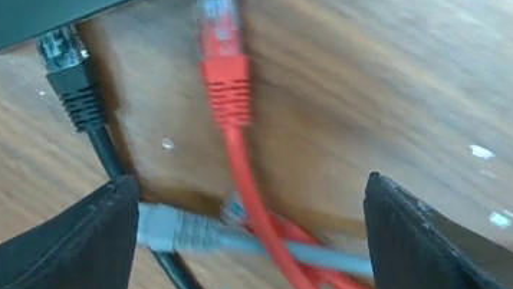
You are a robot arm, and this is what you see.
When a scanner sweeps this picture from top to bottom, does it reach the grey plug at (171, 229) earlier than the red plug at (222, 46)?
No.
After rotating this photo by 360 degrees, is the black plug at (71, 75) to the right or left of the grey plug at (171, 229)?
Left.
Suppose a camera move to centre the black plug at (71, 75) is too small. Which side of centre will the black plug at (71, 75) still be on, right or left?
Left.
Which side of the photo, bottom or top, should a crop start from so that the grey plug at (171, 229) disappears before the black plug at (71, 75)?
Bottom.
